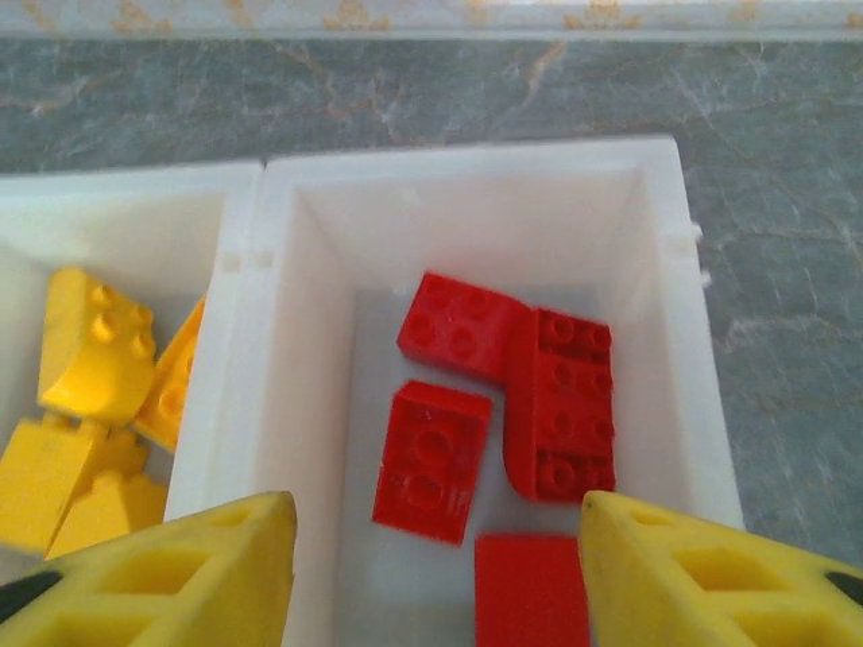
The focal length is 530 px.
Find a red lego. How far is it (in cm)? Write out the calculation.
Position in the image: (438, 425)
Edge pixels: (414, 531), (446, 388)
Size in the image = √((446 - 414)² + (531 - 388)²) = 147 px
Physical size ≈ 4.6 cm
Distance = focal length · physical size / size in the image = 530 · 4.6 / 147 = 16.6 cm
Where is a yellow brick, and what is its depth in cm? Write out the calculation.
Position in the image: (97, 370)
Edge pixels: (92, 418), (105, 285)
Size in the image = √((105 - 92)² + (418 - 285)²) = 134 px
Physical size ≈ 5.0 cm
Distance = focal length · physical size / size in the image = 530 · 5.0 / 134 = 19.8 cm
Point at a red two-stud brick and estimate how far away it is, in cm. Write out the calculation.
Position in the image: (456, 326)
Edge pixels: (409, 311), (506, 343)
Size in the image = √((506 - 409)² + (343 - 311)²) = 102 px
Physical size ≈ 3.7 cm
Distance = focal length · physical size / size in the image = 530 · 3.7 / 102 = 19.2 cm
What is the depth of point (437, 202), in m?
0.160
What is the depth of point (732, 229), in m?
0.220
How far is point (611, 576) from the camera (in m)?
0.079
